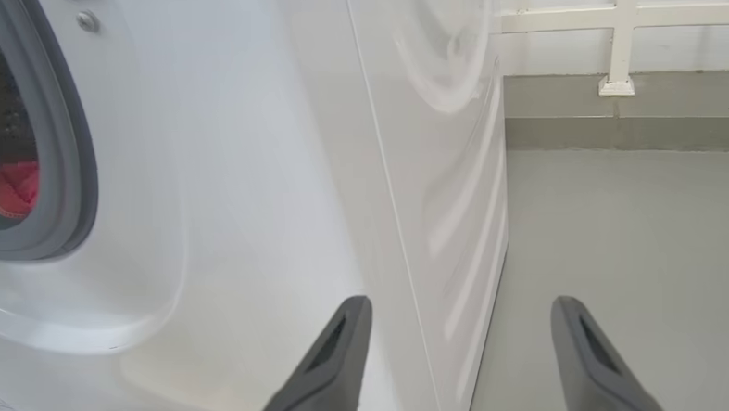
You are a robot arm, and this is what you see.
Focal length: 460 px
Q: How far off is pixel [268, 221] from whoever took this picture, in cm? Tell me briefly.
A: The estimated depth of pixel [268, 221] from the camera is 22.7 centimetres.
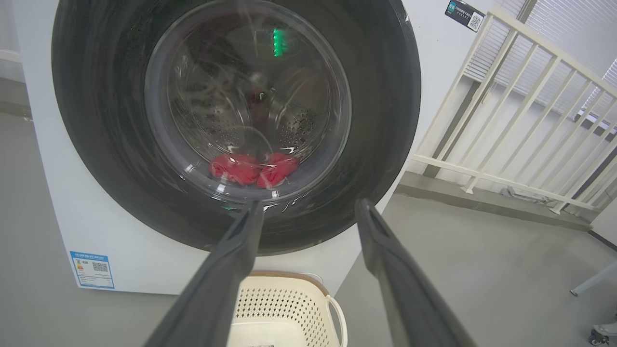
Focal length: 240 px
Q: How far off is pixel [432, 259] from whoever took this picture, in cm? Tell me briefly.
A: The estimated depth of pixel [432, 259] from the camera is 105.0 centimetres.
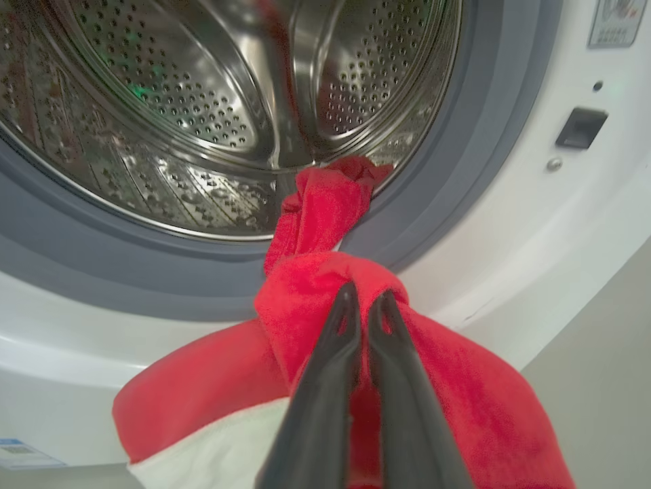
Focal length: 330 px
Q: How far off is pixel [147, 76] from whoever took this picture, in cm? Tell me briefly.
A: The estimated depth of pixel [147, 76] from the camera is 50.0 centimetres.
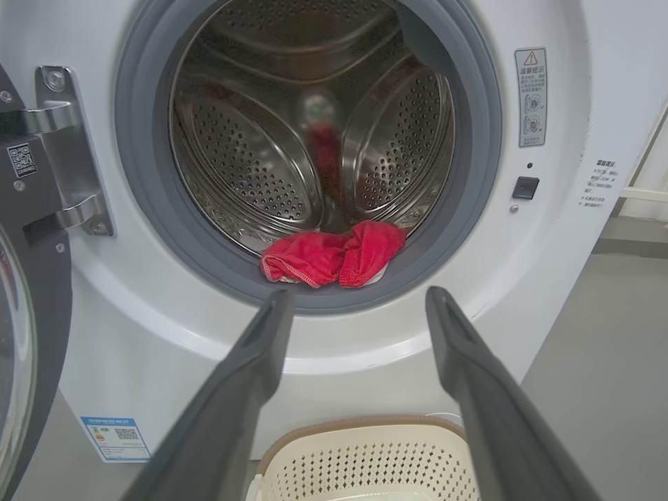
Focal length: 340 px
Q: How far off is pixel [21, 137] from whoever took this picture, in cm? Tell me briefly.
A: The estimated depth of pixel [21, 137] from the camera is 25.0 centimetres.
